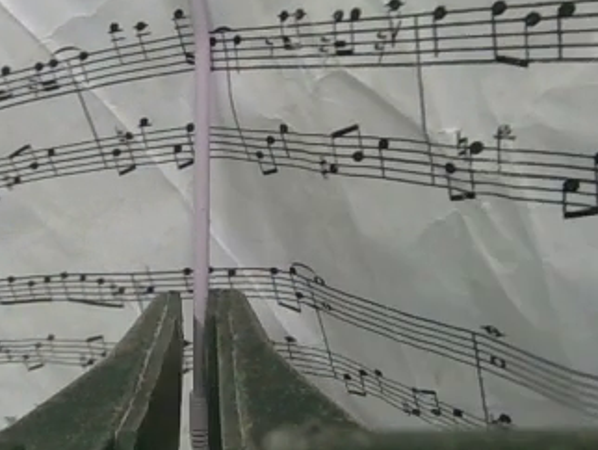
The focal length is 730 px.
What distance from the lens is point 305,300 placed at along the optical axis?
0.16m

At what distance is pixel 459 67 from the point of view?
0.391 ft

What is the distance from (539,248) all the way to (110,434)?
76 millimetres

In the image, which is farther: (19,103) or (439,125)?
(19,103)

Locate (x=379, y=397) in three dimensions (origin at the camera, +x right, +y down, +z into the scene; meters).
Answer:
(0.017, 0.038, 0.162)

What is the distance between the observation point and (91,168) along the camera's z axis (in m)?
0.16

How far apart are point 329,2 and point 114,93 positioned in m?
0.05

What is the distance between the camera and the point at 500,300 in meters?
0.13

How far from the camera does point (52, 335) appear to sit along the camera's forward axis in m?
0.18

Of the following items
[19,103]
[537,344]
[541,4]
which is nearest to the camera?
[541,4]

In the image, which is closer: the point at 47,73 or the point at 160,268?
the point at 47,73

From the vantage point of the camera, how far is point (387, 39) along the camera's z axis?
0.12 m

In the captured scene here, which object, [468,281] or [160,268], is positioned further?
[160,268]

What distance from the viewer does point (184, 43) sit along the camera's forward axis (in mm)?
141

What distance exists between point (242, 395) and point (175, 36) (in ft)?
0.25

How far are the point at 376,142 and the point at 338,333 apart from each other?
48 mm

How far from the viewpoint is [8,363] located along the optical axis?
0.19 metres

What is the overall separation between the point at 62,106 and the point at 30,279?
4.9cm

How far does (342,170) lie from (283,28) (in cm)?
2.8

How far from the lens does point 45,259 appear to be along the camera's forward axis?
0.570ft

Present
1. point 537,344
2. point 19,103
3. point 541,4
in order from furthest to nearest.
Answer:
point 19,103 → point 537,344 → point 541,4

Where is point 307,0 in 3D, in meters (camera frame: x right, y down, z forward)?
(0.001, -0.039, 0.127)

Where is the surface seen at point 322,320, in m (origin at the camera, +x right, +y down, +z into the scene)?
(0.005, 0.021, 0.160)
